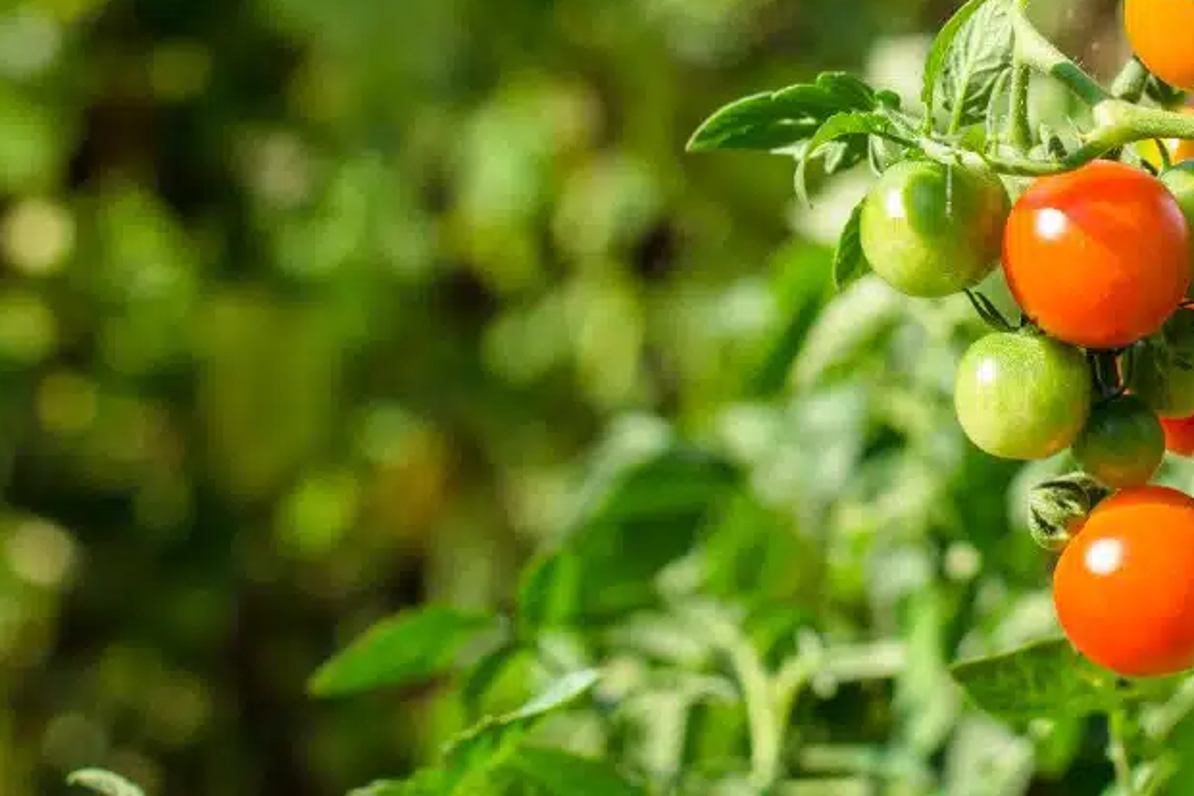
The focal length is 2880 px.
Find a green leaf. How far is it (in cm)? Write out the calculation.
Position in the image: (781, 116)
Endpoints: (687, 143), (871, 89)
Size in pixels = sqrt((871 - 687)^2 + (143 - 89)^2) = 192 px
Physical size: about 3.0 cm
Distance from the camera = focal length * physical size / size in pixels = 2880 * 3.0 / 192 = 45.0 cm
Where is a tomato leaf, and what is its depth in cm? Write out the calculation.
Position in the image: (402, 650)
Endpoints: (308, 687), (495, 618)
Size in pixels = sqrt((495 - 308)^2 + (687 - 618)^2) = 199 px
Physical size: about 4.1 cm
Distance from the camera = focal length * physical size / size in pixels = 2880 * 4.1 / 199 = 59.3 cm
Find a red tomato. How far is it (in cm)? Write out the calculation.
Position in the image: (1098, 254)
Endpoints: (1004, 233), (1189, 275)
Size in pixels = sqrt((1189 - 1004)^2 + (275 - 233)^2) = 190 px
Physical size: about 2.8 cm
Distance from the camera = focal length * physical size / size in pixels = 2880 * 2.8 / 190 = 42.4 cm
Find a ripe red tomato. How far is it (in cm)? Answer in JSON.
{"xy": [1148, 583], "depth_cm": 42.9}
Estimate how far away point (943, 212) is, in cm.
42.6
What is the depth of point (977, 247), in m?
0.433
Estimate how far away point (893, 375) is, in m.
0.762
